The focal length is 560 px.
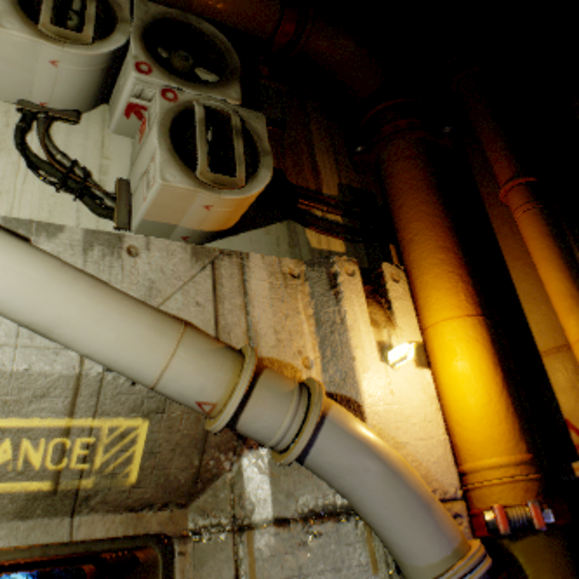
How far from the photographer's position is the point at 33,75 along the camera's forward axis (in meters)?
3.42

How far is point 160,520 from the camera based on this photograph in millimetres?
3318

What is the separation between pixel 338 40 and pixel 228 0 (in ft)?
3.54

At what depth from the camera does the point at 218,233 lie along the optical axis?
3859 millimetres

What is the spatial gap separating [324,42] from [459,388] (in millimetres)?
3167

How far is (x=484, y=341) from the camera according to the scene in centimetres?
391

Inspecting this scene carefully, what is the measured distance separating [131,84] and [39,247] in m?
1.42

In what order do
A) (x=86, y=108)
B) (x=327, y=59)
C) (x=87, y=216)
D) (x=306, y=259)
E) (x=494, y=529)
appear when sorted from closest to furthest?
(x=494, y=529) → (x=87, y=216) → (x=86, y=108) → (x=306, y=259) → (x=327, y=59)

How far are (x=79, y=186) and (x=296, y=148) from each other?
2018 mm

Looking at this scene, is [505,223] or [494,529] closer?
[494,529]

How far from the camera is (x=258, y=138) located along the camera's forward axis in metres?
3.75

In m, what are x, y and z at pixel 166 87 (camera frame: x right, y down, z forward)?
(-0.82, -1.35, 3.53)

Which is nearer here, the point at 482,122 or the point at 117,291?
the point at 117,291

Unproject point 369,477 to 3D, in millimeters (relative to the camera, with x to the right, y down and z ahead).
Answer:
(397, 916, 2979)

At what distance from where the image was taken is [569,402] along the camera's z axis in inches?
159

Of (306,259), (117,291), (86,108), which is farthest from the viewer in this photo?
(306,259)

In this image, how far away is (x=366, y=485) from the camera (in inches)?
118

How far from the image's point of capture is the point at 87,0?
3424 mm

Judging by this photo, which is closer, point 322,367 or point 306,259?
point 322,367

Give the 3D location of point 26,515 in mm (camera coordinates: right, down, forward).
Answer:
(-1336, 1117, 2986)

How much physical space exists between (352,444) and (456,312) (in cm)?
145

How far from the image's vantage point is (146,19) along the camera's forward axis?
12.2 ft

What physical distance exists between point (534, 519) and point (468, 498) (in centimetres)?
50
